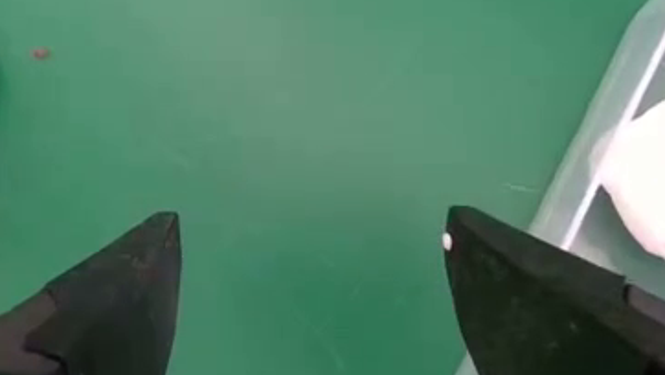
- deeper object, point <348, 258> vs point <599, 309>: Point <348, 258>.
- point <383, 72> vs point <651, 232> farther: Point <383, 72>.
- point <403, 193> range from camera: 8 in.
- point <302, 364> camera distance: 8 in.
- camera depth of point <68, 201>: 8 in.
